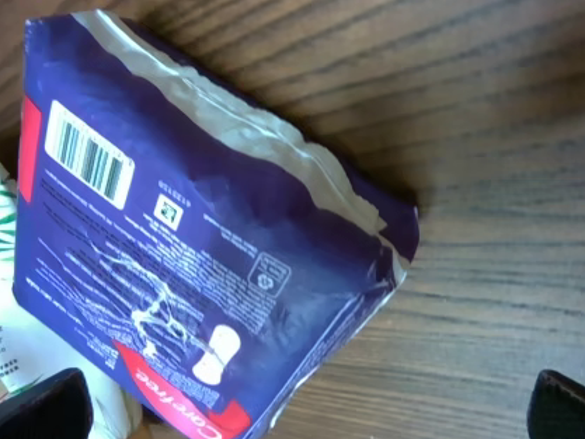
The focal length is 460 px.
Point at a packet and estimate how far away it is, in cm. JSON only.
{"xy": [216, 250], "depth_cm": 12.7}
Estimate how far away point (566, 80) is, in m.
0.123
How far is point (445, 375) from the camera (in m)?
0.184
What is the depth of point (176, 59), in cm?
15.4
